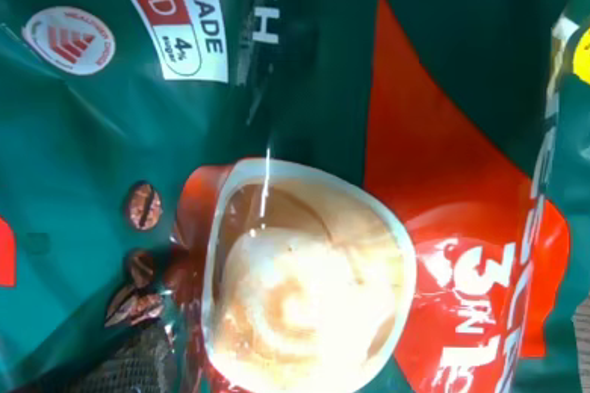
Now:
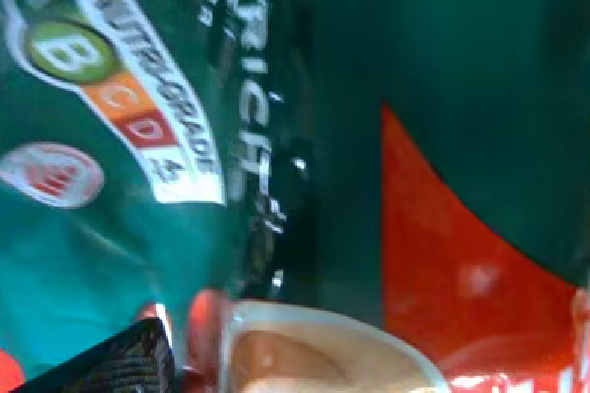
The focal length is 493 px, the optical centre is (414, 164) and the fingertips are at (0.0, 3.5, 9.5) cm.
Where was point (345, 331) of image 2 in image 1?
[331, 188]
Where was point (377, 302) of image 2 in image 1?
[360, 171]
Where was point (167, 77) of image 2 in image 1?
out of view
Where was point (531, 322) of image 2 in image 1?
[485, 196]
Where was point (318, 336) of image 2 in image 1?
[307, 191]
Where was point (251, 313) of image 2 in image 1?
[250, 169]
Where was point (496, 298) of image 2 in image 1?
[459, 173]
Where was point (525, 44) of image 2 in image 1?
out of view
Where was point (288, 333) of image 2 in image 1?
[281, 187]
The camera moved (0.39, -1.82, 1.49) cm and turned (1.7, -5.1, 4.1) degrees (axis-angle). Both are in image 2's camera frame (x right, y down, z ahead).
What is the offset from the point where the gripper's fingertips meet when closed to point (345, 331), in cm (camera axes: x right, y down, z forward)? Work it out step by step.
Same point in image 1: (331, 188)
Lens distortion: small
Corrected for the turn = (331, 188) rotated by (-1.7, 5.1, -4.1) degrees = (378, 207)
Parallax in y = 207 - 331 = -124 px
Pixels from centre = 207 - 164 = 43 px
Depth = (focal length * move down - pixels from centre * move ahead) / parallax = (493 * (-1.82) - 43 * 1.49) / (-124) = (-897.26 - 64.07) / (-124) = -961.33 / (-124) = 7.8 cm
Right of the camera = (x - centre x) * depth / focal length = (345 - 414) * 7.8 / 493 = -1.1 cm
Down from the camera = (y - centre y) * depth / focal length = (331 - 164) * 7.8 / 493 = 2.6 cm
Offset = (right, down, depth) - fingertips = (-1.1, 2.6, 7.8) - (0.0, 3.5, 9.5) = (-1.1, -0.9, -1.7) cm
Between the fingers? maybe
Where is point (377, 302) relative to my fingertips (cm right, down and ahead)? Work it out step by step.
Same point in image 1: (360, 171)
Lens distortion: small
Corrected for the turn = (360, 171) rotated by (-1.7, 5.1, -4.1) degrees = (405, 188)
Parallax in y = 188 - 302 = -114 px
Pixels from centre = 188 - 164 = 24 px
Depth = (focal length * move down - pixels from centre * move ahead) / parallax = (493 * (-1.82) - 24 * 1.49) / (-114) = (-897.26 - 35.76) / (-114) = -933.02 / (-114) = 8.2 cm
Right of the camera = (x - centre x) * depth / focal length = (377 - 414) * 8.2 / 493 = -0.6 cm
Down from the camera = (y - centre y) * depth / focal length = (302 - 164) * 8.2 / 493 = 2.3 cm
Offset = (right, down, depth) - fingertips = (-0.6, 2.3, 8.2) - (0.0, 3.5, 9.5) = (-0.6, -1.2, -1.3) cm
Between the fingers? maybe
